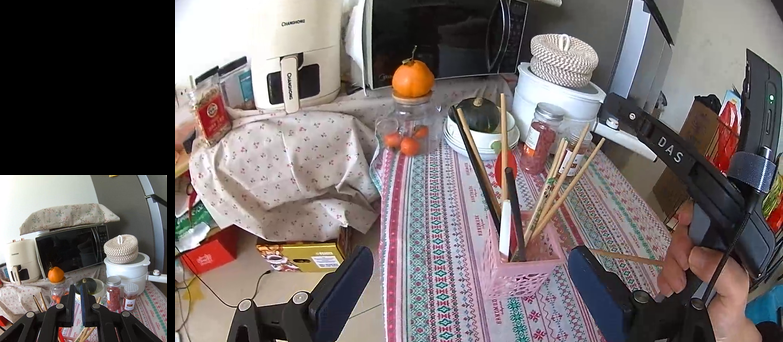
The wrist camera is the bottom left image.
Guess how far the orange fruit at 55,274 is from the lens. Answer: 427 mm
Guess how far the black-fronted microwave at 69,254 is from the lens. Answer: 561 mm
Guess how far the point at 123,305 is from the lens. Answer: 326 mm
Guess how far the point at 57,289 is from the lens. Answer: 455 mm
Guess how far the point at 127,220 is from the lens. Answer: 618 mm
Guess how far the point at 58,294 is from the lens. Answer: 461 mm
